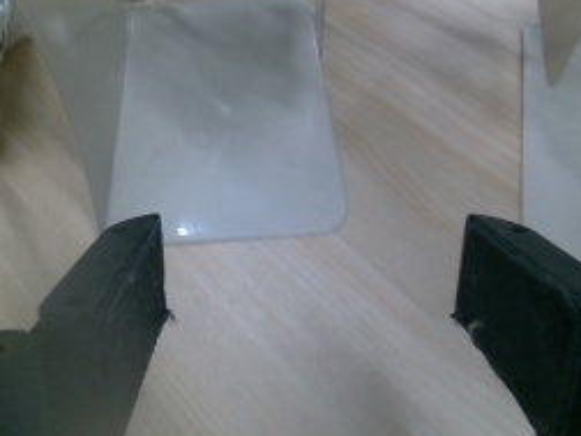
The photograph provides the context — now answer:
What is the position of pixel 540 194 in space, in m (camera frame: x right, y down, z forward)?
(0.088, -0.008, 0.181)

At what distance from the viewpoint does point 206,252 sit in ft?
0.547

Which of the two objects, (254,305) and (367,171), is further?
(367,171)

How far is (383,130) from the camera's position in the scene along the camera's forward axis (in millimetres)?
198

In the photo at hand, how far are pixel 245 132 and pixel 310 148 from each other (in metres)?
0.026

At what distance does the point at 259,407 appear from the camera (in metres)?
0.140

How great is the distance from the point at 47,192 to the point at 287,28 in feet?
0.422

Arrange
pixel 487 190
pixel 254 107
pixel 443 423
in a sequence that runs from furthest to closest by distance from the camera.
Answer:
pixel 254 107 > pixel 487 190 > pixel 443 423

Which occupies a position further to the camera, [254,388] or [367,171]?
[367,171]

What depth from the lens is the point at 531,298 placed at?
0.256 ft

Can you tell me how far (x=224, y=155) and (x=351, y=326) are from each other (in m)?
0.080

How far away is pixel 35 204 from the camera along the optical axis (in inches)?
6.97

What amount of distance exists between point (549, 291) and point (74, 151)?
0.566 feet

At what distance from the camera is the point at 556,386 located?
2.87 inches

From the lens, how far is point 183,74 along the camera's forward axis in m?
0.214

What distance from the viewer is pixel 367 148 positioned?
192 millimetres

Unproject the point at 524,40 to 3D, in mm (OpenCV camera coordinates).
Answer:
(104, -80, 228)

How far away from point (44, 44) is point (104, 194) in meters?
0.058

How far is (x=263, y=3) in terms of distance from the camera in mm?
242

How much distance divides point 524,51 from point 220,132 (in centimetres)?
13.9

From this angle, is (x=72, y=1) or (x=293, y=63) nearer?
(x=72, y=1)

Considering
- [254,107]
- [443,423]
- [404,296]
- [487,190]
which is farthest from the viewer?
[254,107]

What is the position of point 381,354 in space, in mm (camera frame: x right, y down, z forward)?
(27, 40, 149)
